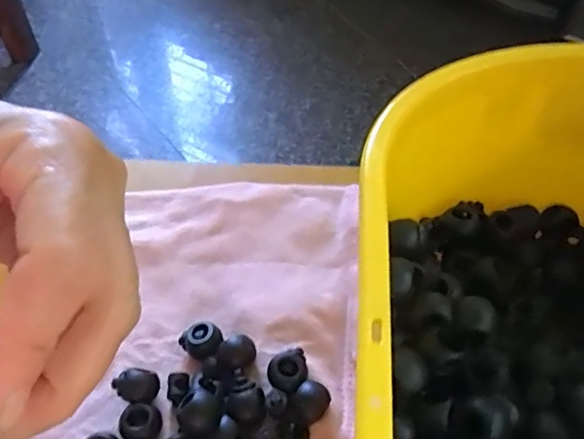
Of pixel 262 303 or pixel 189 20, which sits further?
pixel 189 20

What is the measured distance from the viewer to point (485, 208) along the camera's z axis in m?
0.24

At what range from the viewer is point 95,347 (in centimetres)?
15.4

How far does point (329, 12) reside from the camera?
56.72 inches

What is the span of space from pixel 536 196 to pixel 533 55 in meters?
0.07

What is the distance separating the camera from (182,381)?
0.22 m

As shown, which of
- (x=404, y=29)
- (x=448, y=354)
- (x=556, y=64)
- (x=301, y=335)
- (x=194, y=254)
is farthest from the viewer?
(x=404, y=29)

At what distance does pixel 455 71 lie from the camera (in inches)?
7.33

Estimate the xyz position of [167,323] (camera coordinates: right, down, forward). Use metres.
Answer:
(-0.054, 0.045, 0.242)

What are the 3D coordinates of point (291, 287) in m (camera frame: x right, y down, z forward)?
(0.000, 0.030, 0.245)

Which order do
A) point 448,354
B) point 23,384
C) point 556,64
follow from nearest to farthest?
point 23,384
point 448,354
point 556,64

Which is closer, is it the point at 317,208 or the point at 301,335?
the point at 301,335

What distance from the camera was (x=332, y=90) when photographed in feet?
3.91

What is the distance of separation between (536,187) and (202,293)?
15.1 cm

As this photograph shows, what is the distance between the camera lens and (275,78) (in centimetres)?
125.1

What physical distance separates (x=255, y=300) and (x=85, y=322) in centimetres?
9.9

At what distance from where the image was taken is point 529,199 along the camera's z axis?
0.24m

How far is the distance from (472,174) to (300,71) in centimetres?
107.9

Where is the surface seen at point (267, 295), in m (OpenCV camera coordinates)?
(-0.011, 0.033, 0.243)

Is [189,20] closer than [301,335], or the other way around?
[301,335]

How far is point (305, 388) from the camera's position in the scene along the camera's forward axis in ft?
0.69

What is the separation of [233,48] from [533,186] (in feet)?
3.85

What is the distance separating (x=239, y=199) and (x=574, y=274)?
0.16 meters
